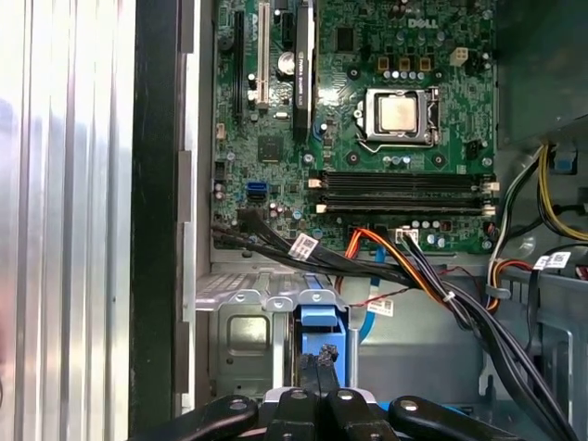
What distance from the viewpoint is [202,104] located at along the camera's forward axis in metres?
0.278

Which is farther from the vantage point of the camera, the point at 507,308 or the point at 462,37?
the point at 462,37

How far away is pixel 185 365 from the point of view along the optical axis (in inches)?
6.34

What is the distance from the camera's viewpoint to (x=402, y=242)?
0.953 feet

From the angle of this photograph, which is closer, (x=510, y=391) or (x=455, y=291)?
(x=510, y=391)

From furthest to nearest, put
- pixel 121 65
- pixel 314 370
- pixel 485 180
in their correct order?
pixel 121 65 > pixel 485 180 > pixel 314 370

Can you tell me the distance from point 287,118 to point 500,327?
0.229 m

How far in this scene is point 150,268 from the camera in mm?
156

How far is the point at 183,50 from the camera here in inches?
6.45

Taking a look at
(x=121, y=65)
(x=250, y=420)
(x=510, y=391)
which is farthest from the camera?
(x=121, y=65)

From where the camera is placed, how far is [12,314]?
0.324 m

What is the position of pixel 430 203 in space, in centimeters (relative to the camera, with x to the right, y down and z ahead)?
(11.6, -1.5, 31.2)

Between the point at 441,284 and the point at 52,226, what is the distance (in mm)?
332

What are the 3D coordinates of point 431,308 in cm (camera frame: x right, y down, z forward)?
(12.7, 8.1, 33.7)

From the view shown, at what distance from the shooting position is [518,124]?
0.997 ft

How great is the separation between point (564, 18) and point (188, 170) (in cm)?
27.8

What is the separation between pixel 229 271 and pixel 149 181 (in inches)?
6.84

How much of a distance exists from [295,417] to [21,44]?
15.68 inches

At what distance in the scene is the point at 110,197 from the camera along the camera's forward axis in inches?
12.95

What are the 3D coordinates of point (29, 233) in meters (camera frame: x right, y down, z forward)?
(-0.238, 0.011, 0.326)

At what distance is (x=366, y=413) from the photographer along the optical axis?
10.2 centimetres

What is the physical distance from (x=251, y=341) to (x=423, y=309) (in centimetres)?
15.9

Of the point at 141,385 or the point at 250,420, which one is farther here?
the point at 141,385
